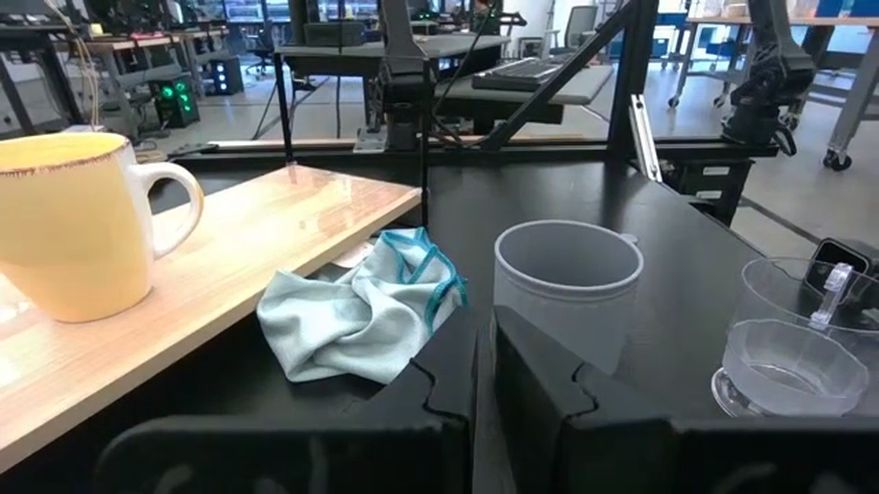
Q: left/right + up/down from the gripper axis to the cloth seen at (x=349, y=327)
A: 74 mm to the left / 94 mm down
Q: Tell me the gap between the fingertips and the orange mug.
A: ~266 mm
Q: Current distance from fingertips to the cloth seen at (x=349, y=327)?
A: ~205 mm
